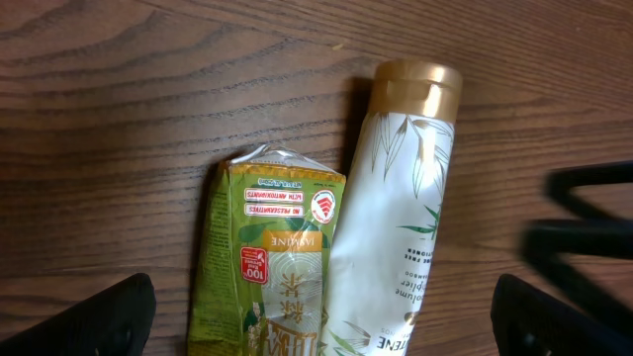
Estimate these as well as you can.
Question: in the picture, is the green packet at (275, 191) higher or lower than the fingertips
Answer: In the picture, the green packet at (275, 191) appears higher than the fingertips.

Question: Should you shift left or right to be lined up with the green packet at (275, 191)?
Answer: Left.

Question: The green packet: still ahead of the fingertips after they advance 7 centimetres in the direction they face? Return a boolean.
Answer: False

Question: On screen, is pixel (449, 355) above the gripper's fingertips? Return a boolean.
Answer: False.

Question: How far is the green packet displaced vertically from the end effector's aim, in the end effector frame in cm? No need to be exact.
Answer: 1 centimetre up.

